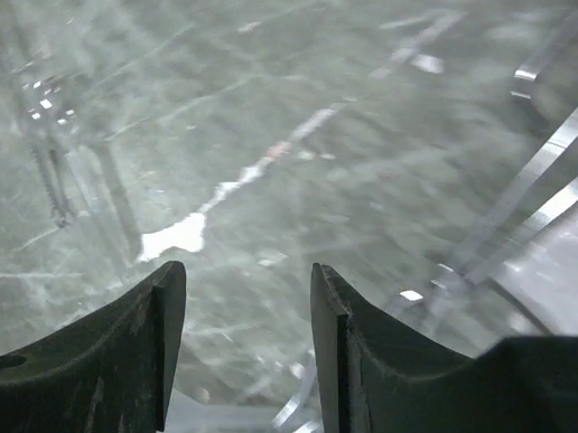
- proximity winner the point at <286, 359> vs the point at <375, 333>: The point at <375, 333>.
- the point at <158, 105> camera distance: 0.21 m.
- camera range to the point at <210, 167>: 0.21 m.
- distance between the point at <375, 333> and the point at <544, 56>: 0.15 m.
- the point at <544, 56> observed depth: 0.19 m.
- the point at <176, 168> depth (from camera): 0.21 m.
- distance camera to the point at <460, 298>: 0.20 m.
